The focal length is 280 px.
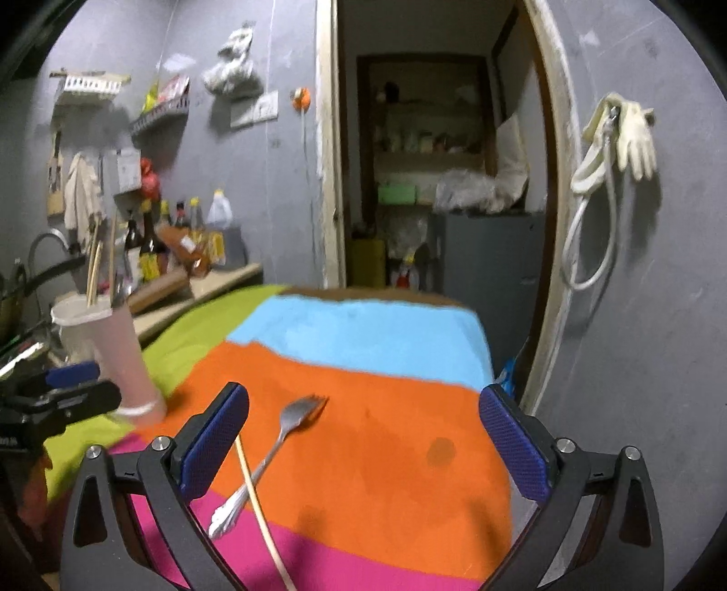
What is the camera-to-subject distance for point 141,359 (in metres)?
0.216

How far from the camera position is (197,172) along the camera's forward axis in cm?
76.4

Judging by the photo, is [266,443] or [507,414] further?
[266,443]

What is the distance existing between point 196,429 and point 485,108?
2.159 m

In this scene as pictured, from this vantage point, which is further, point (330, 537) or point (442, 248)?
point (442, 248)

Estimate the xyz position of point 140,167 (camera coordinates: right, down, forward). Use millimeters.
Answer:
(-801, -492, 683)

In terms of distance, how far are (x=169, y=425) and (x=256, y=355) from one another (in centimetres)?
14.2

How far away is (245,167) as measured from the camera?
0.734 m

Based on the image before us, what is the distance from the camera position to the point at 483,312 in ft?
3.697

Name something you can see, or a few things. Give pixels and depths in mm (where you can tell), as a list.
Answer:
- hose [610, 175]
- chopstick [259, 509]: 146 mm
- doorway [436, 182]
- fork [296, 413]: 232 mm

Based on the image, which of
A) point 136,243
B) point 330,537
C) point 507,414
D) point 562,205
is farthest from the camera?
point 136,243

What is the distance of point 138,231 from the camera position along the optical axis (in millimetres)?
702

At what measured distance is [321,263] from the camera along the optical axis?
0.812 meters

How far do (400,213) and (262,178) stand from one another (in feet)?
4.290

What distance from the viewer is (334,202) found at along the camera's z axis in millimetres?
752

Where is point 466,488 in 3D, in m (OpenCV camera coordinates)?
(0.078, 0.135, 0.161)

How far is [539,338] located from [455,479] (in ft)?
2.760

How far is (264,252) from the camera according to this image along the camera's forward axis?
826 millimetres
